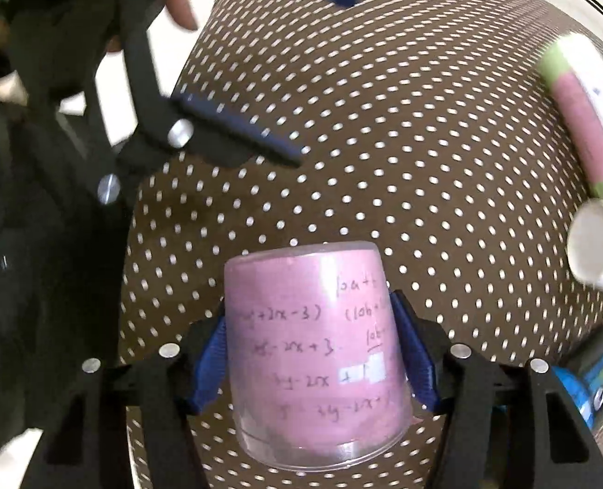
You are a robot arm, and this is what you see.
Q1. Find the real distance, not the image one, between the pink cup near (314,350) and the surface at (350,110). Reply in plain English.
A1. A straight line from the pink cup near (314,350) to the surface at (350,110) would be 143 millimetres long.

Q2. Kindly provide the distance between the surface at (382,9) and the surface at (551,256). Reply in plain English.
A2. Measured in 3D, the distance from the surface at (382,9) to the surface at (551,256) is 241 millimetres.

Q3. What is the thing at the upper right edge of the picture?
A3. A pink, white and green cylindrical object

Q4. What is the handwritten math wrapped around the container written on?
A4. It looks to be on pink paper inside the clear container.

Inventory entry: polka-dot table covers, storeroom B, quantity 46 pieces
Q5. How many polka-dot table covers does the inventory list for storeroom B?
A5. The inventory lists 46 pieces.

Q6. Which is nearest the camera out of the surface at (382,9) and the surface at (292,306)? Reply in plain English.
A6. Looking at the surface at (382,9) and the surface at (292,306), what sits nearer the lens is the surface at (292,306).

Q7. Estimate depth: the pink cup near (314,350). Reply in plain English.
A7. Measured from the camera, the pink cup near (314,350) is 78 millimetres away.

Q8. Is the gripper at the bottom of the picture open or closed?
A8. It is partly open, with its jaws on either side of a container.

